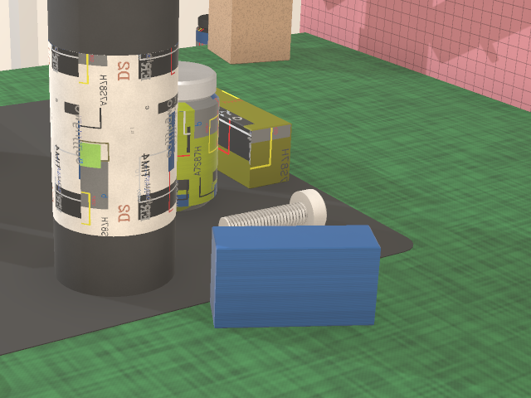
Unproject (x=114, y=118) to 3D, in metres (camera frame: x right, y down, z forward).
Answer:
(-0.086, -0.046, 0.647)

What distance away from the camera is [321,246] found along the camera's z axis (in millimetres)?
649

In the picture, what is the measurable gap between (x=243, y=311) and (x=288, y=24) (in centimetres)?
61.4

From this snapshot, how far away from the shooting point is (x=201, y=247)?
76.3cm

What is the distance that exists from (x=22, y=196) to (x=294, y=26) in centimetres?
292.9

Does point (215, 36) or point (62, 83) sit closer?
point (62, 83)

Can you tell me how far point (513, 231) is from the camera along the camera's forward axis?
0.81m

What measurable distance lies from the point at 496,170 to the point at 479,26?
244mm

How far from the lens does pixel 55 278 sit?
710 mm

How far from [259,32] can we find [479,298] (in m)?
0.57

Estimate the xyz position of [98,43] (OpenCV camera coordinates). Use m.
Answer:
(-0.093, -0.086, 0.632)

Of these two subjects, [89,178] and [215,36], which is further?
[215,36]

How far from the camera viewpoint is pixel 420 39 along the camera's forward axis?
1.20 meters

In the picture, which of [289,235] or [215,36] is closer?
[289,235]

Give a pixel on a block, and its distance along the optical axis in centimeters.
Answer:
(294, 276), 65.2 centimeters

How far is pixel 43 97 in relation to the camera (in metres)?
1.07

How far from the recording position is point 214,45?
124.1cm

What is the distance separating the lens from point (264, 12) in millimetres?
1199
